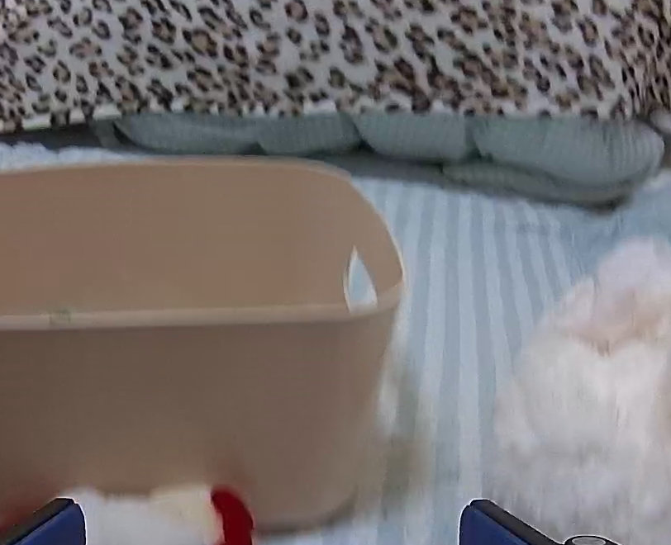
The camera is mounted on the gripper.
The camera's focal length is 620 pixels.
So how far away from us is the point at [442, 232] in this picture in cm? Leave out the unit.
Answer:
59.7
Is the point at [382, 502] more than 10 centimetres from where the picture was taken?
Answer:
Yes
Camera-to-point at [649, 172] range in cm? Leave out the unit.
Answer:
72.0
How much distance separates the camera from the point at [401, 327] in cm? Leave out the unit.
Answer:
43.3
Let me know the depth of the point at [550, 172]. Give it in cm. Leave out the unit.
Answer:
72.2
